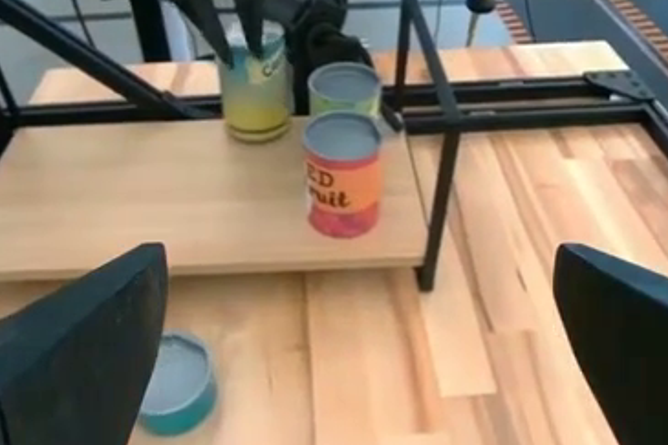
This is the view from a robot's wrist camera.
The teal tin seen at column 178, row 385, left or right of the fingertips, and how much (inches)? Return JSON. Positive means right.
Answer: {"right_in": -4.2}
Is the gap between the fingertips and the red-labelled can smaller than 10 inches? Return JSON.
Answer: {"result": false}
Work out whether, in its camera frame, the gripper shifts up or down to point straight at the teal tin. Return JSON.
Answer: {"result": "down"}
